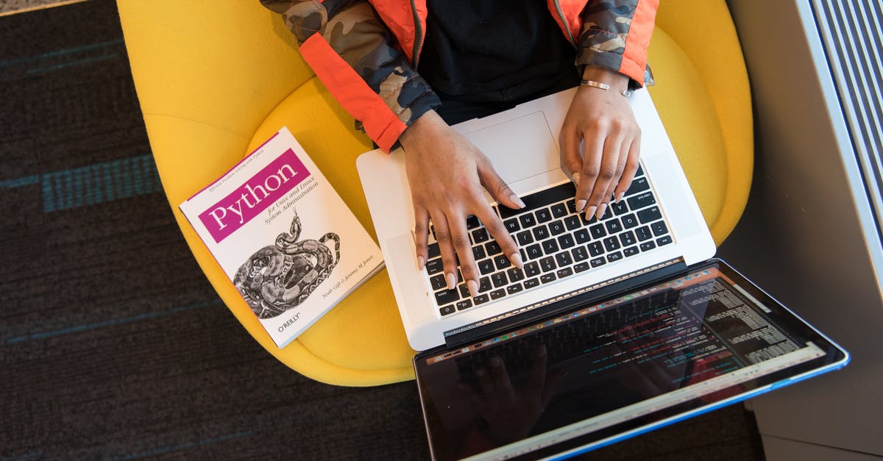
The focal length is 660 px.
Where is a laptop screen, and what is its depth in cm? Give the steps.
Pixel: (616, 367)
Endpoints: (425, 413), (811, 329)
Span in pixels = sqrt((811 - 425)**2 + (413 - 329)**2) = 395 px
Actual span ~ 38.8 cm
Depth = focal length * actual span / span in pixels = 660 * 38.8 / 395 = 64.8 cm
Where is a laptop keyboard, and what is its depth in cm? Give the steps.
Pixel: (551, 244)
Endpoints: (429, 282), (658, 209)
Span in pixels = sqrt((658 - 429)**2 + (282 - 209)**2) = 240 px
Actual span ~ 27.0 cm
Depth = focal length * actual span / span in pixels = 660 * 27.0 / 240 = 74.2 cm
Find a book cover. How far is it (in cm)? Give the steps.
Pixel: (282, 236)
Endpoints: (237, 165), (330, 308)
Span in pixels = sqrt((330 - 237)**2 + (308 - 165)**2) = 171 px
Actual span ~ 20.5 cm
Depth = focal length * actual span / span in pixels = 660 * 20.5 / 171 = 79.1 cm
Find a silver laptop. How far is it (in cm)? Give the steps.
Pixel: (537, 226)
Endpoints: (385, 258), (690, 192)
Span in pixels = sqrt((690 - 385)**2 + (258 - 192)**2) = 312 px
Actual span ~ 35.1 cm
Depth = focal length * actual span / span in pixels = 660 * 35.1 / 312 = 74.2 cm
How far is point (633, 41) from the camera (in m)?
0.752
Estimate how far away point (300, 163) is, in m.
0.810
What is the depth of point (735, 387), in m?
0.603
